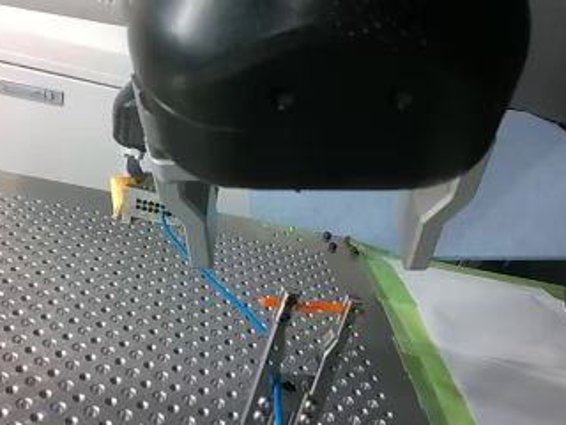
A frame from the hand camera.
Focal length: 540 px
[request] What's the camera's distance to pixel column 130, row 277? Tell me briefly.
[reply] Pixel column 130, row 277 sits 47.6 cm from the camera.
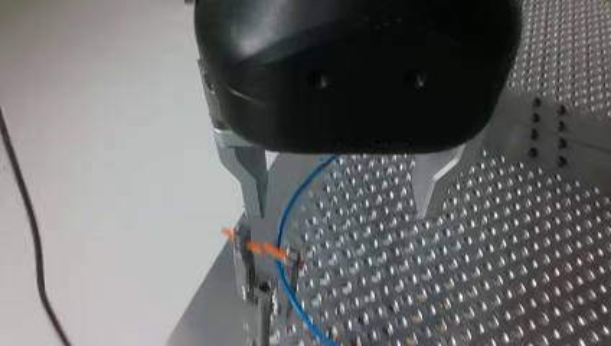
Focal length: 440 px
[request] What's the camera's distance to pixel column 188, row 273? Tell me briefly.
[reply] Pixel column 188, row 273 sits 37.6 cm from the camera.
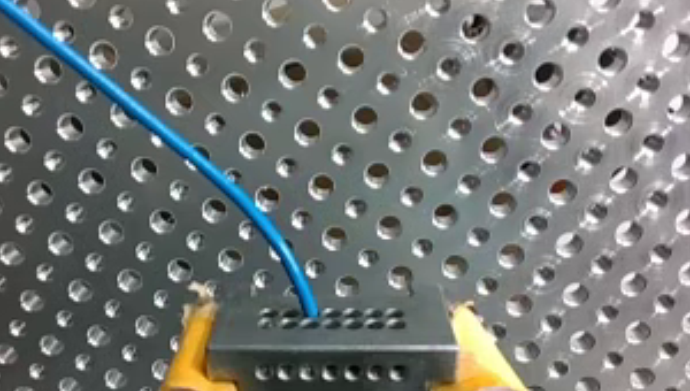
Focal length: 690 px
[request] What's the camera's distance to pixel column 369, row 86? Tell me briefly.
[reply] Pixel column 369, row 86 sits 22.9 cm from the camera.
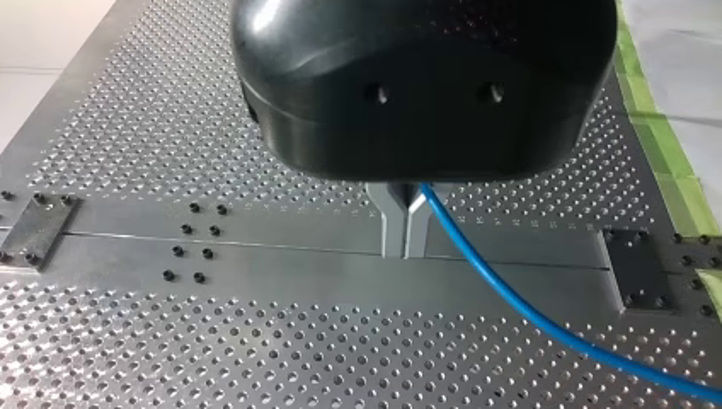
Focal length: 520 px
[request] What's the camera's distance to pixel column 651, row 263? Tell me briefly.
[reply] Pixel column 651, row 263 sits 53.6 cm from the camera.
